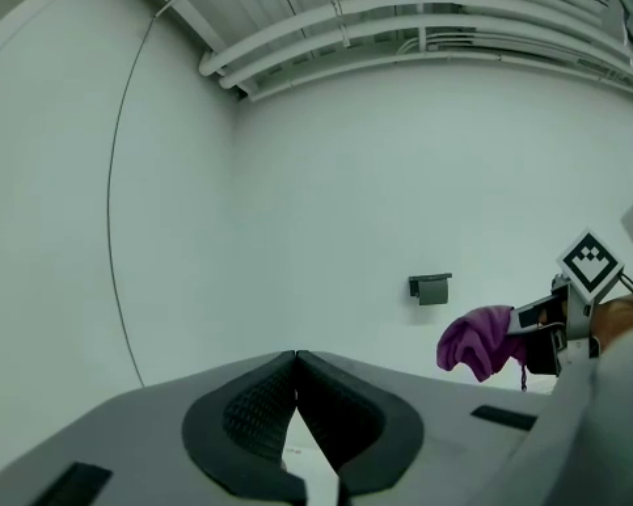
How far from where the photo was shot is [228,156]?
1.28 m

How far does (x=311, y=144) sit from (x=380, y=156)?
0.45 metres

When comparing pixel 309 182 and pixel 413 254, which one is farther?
pixel 309 182

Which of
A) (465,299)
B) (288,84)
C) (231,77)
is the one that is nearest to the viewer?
(465,299)

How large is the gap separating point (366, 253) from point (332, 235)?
212mm

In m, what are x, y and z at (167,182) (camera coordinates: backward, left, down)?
(-0.784, 0.723, -0.351)

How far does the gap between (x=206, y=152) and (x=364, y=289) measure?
1254mm

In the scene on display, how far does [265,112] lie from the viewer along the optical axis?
1364mm

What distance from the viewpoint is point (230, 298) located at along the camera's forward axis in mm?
1154

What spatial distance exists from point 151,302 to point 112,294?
17.4 cm

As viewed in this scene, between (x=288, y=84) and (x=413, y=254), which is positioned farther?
(x=288, y=84)

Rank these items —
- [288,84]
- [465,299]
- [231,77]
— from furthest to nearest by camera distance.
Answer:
1. [288,84]
2. [231,77]
3. [465,299]

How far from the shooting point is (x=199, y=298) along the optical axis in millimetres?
921

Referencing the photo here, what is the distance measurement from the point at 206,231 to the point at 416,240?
114.6 cm

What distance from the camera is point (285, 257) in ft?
3.79

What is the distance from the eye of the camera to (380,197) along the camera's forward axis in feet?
3.49

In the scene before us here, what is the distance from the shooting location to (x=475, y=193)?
93.7 cm

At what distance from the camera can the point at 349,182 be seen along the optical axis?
1.12 m

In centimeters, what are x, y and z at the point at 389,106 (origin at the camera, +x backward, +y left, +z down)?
(-111.5, -50.3, -95.7)

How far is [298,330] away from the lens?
42.48 inches

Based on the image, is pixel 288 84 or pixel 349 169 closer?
pixel 349 169

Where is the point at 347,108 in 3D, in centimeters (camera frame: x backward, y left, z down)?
(-118.6, -23.4, -98.7)

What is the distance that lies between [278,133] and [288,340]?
1403 millimetres
